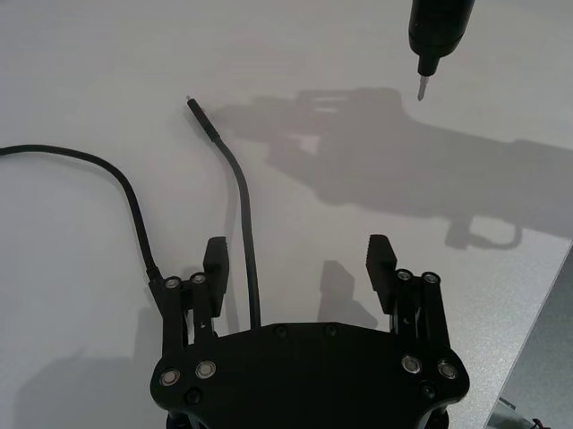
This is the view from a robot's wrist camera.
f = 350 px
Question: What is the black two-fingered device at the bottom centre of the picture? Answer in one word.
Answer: Gripper

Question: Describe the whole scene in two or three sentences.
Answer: A black robotic gripper with two open fingers reaches in from the bottom of the picture over a pale, smooth surface. Thin black cables are on the left side, and a dark tool with a narrow metal tip pokes in at the top right. Large grey shadows fall across the surface, and a bit of the floor shows in the bottom right corner.

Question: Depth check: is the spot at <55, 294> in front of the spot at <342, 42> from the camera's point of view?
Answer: yes

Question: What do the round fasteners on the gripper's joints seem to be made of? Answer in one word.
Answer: Metal

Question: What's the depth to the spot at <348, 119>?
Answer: 23.6 centimeters

